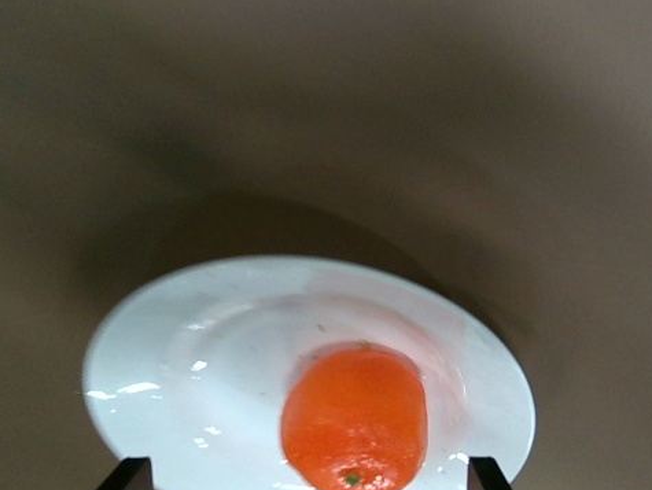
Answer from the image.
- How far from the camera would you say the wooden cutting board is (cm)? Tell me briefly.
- No wooden cutting board in view, so I can't say.
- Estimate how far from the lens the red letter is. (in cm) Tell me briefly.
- This image doesn't seem to have a red letter in it.
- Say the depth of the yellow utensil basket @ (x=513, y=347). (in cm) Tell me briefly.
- I'd need a view that shows the yellow utensil basket, and this one doesn't.
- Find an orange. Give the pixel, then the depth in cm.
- (x=356, y=422), 23.2 cm
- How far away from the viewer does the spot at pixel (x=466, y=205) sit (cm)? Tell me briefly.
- It's roughly 22.3 cm from the lens.
